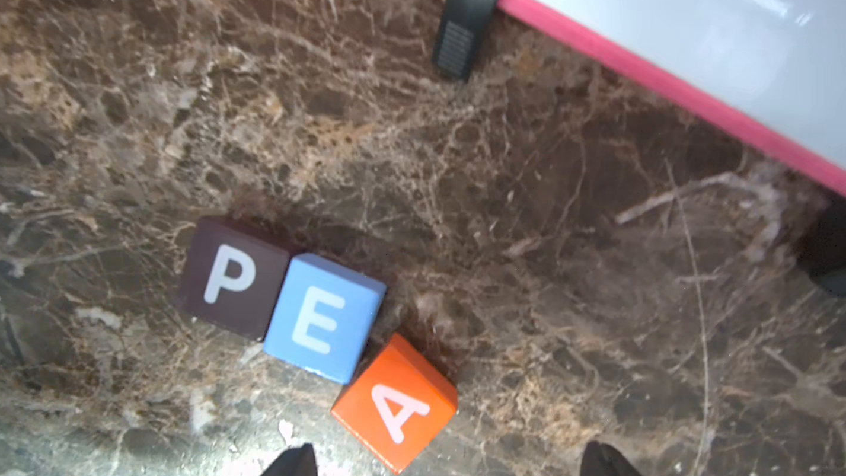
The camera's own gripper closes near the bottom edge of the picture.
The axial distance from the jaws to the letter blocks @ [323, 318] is 39 millimetres.
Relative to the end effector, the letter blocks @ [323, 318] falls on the left.
